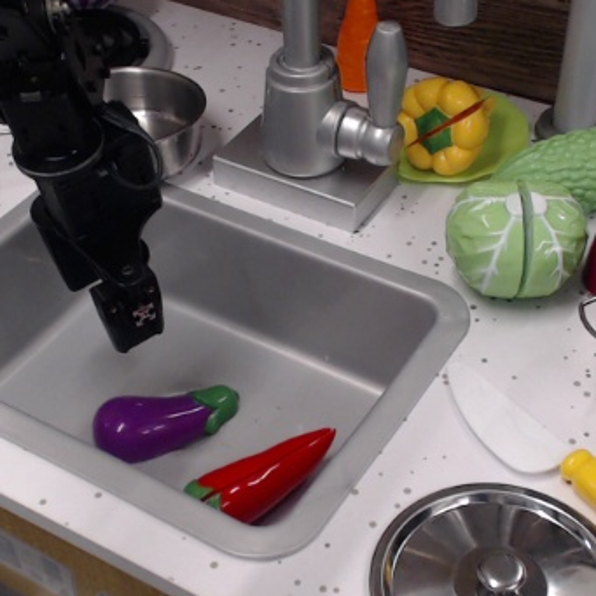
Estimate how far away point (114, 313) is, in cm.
49.2
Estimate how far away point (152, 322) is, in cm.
52.6
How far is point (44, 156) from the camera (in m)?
0.455
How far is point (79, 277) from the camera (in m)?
0.556
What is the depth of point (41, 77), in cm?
43.6
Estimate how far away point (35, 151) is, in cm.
45.3
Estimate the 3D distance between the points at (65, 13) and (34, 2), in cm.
2.7
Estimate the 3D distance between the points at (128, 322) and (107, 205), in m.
0.061
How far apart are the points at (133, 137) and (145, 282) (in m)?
0.067
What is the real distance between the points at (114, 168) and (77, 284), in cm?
10.3
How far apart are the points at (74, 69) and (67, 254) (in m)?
0.137
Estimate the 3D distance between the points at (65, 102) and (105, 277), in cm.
9.6
